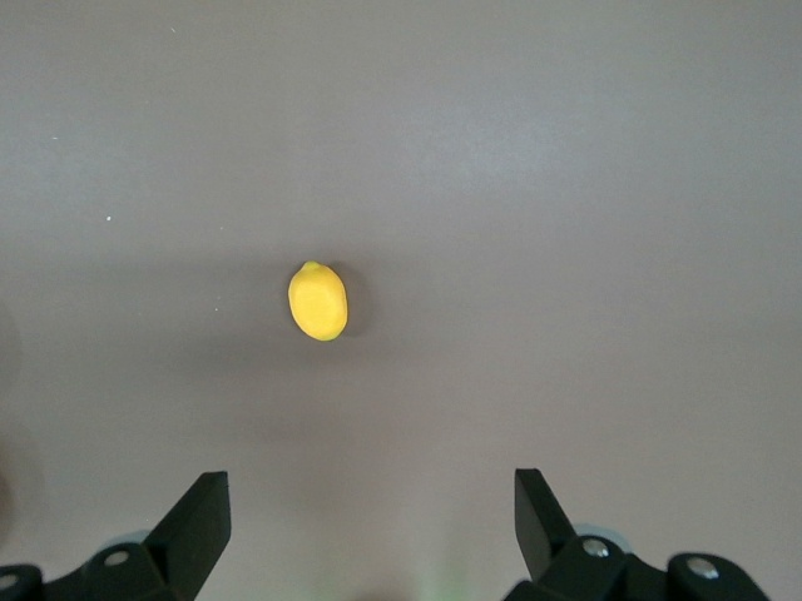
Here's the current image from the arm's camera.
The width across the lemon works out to 6.1 centimetres.
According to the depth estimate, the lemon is 52.4 centimetres from the camera.
